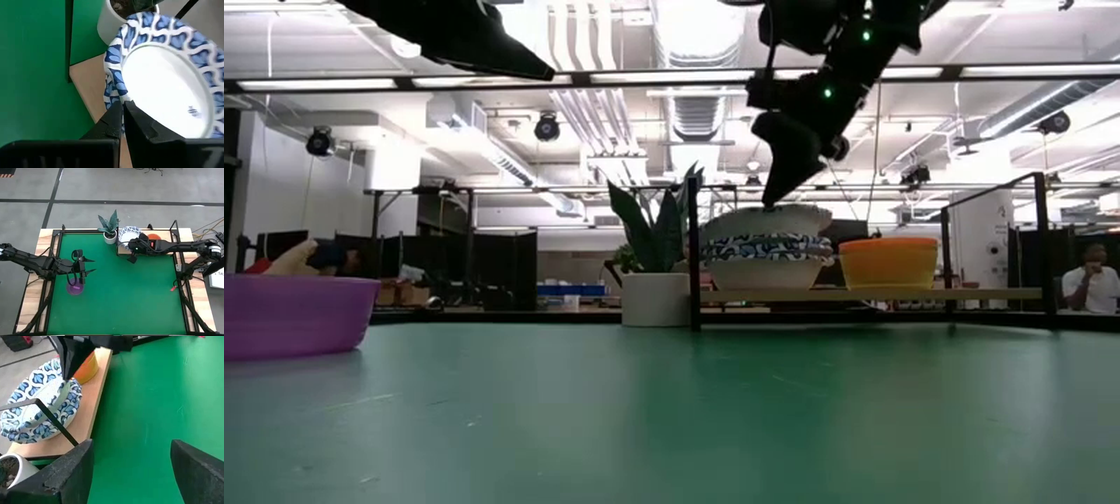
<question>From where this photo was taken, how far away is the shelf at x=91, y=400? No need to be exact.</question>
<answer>Roughly 18 in from the viewpoint.</answer>
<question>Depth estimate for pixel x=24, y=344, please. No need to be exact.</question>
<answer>Approximately 144 in.</answer>
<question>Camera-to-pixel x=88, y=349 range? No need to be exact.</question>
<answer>That's 13 in.</answer>
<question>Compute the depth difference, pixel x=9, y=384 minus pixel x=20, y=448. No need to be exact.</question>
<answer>Estimated 102 in.</answer>
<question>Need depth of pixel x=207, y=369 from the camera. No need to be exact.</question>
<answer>It's 18 in away.</answer>
